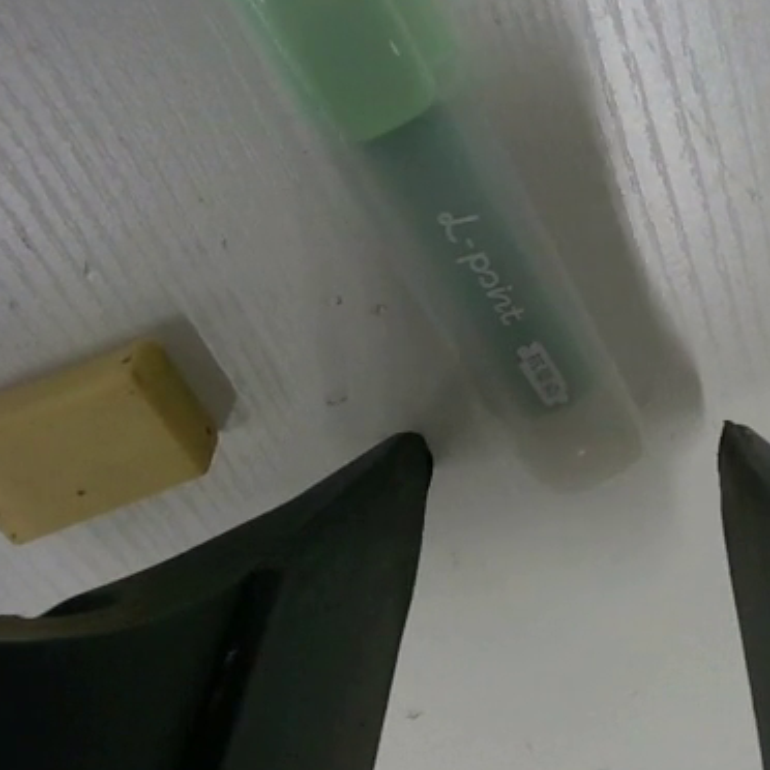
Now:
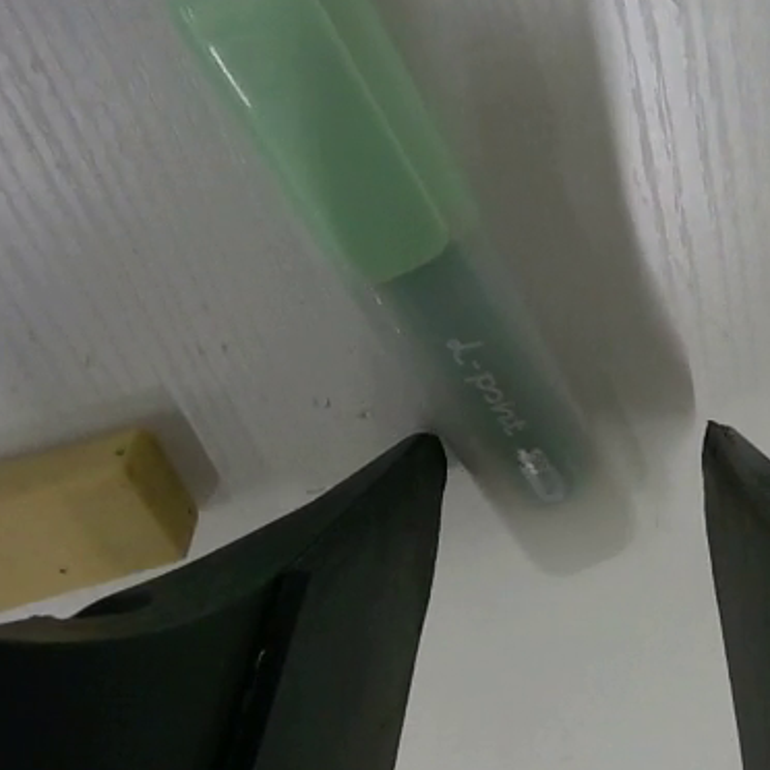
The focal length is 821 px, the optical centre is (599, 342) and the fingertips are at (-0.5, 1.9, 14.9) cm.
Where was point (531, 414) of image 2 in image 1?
[530, 302]
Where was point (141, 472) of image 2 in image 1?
[150, 381]
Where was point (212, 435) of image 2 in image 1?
[222, 344]
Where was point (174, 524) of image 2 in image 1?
[193, 442]
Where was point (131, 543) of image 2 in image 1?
[149, 461]
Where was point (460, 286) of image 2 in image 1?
[451, 153]
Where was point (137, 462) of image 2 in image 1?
[145, 370]
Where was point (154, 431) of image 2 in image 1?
[161, 341]
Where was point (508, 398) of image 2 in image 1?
[504, 282]
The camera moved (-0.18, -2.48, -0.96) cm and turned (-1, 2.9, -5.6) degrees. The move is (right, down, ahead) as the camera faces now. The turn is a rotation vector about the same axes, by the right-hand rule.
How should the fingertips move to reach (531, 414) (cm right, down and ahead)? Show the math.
Match in image 1: (530, 302)
Lens distortion: small
Corrected for the turn = (530, 302) rotated by (1, -2.9, 5.6) degrees = (493, 279)
Shift in y = 279 - 414 = -135 px
Pixels from centre = 279 - 342 = -63 px
Depth = (focal length * move down - pixels from centre * move ahead) / shift = (821 * (-2.48) - (-63) * (-0.96)) / (-135) = (-2036.08 - 60.48) / (-135) = -2096.56 / (-135) = 15.5 cm
Right of the camera = (x - centre x) * depth / focal length = (531 - 599) * 15.5 / 821 = -1.3 cm
Down from the camera = (y - centre y) * depth / focal length = (414 - 342) * 15.5 / 821 = 1.4 cm
Offset = (right, down, depth) - fingertips = (-1.3, 1.4, 15.5) - (-0.5, 1.9, 14.9) = (-0.8, -0.5, 0.6) cm
Between the fingers? maybe
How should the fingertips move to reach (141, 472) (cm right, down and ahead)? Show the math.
Match in image 1: (150, 381)
Lens distortion: small
Corrected for the turn = (150, 381) rotated by (1, -2.9, 5.6) degrees = (94, 320)
Shift in y = 320 - 472 = -152 px
Pixels from centre = 320 - 342 = -22 px
Depth = (focal length * move down - pixels from centre * move ahead) / shift = (821 * (-2.48) - (-22) * (-0.96)) / (-152) = (-2036.08 - 21.12) / (-152) = -2057.2 / (-152) = 13.5 cm
Right of the camera = (x - centre x) * depth / focal length = (141 - 599) * 13.5 / 821 = -7.5 cm
Down from the camera = (y - centre y) * depth / focal length = (472 - 342) * 13.5 / 821 = 2.1 cm
Offset = (right, down, depth) - fingertips = (-7.5, 2.1, 13.5) - (-0.5, 1.9, 14.9) = (-7.0, 0.2, -1.4) cm
Between the fingers? no
